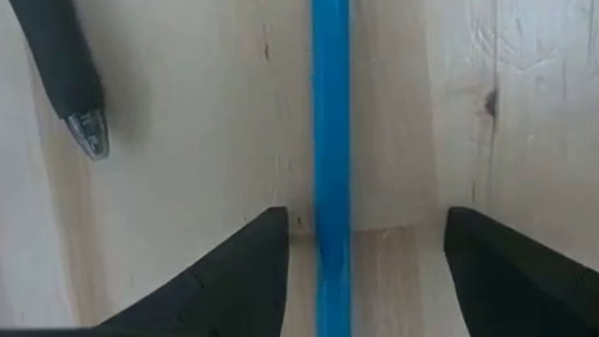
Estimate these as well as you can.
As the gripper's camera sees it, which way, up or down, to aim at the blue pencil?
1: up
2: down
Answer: 1
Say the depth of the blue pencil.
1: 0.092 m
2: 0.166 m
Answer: 1
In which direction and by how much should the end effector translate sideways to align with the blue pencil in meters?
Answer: left 0.008 m
